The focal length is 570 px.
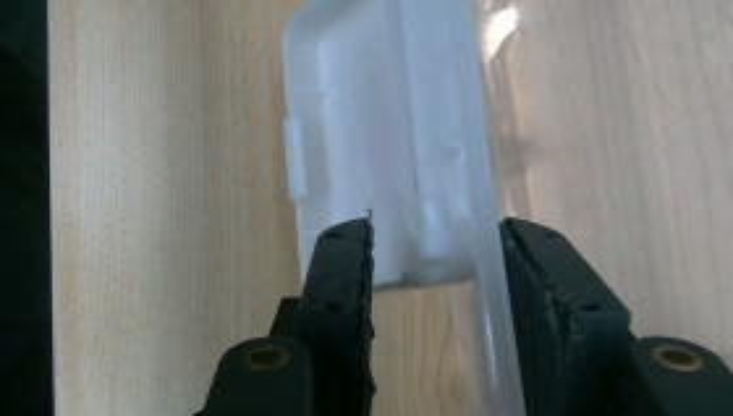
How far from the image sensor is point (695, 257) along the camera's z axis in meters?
0.175

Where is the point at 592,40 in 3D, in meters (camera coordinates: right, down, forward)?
(0.076, -0.056, 0.190)

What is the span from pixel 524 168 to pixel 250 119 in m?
0.091

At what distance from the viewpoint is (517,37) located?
0.191 m

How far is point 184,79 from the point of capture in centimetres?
19.4

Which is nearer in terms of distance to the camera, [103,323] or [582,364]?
[582,364]

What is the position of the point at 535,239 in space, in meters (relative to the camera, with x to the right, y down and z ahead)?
(0.029, 0.005, 0.095)

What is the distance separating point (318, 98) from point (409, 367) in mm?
86

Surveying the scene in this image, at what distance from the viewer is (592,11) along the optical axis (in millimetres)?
191

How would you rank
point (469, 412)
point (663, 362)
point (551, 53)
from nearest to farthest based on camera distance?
point (663, 362), point (469, 412), point (551, 53)

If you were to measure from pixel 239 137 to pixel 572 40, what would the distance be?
11.5cm

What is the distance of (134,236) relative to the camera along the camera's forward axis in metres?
0.185

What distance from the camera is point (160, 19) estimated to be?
7.82 inches

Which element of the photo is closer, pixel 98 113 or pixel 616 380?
pixel 616 380

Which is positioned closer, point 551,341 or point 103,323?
point 551,341

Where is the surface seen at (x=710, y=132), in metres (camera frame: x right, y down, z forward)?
(0.112, -0.025, 0.182)

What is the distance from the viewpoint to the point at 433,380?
0.171 metres

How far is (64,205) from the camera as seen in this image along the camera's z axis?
0.618 ft

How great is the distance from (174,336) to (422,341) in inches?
3.07

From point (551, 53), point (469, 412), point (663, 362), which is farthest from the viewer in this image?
point (551, 53)

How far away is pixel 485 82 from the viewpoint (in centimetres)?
18.9

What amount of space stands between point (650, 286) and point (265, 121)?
134mm

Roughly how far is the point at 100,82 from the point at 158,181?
0.041m
